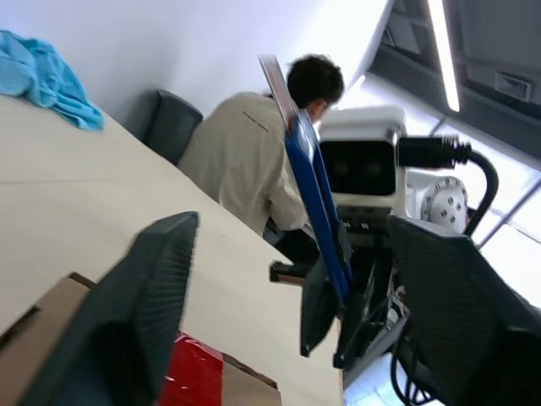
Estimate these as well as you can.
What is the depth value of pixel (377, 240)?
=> 190 millimetres
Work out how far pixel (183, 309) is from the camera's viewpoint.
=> 85 millimetres
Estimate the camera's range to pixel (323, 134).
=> 186 millimetres
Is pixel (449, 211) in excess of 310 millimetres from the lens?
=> No
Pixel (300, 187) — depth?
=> 92 millimetres
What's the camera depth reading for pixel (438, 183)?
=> 225 millimetres
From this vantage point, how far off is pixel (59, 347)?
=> 54 millimetres
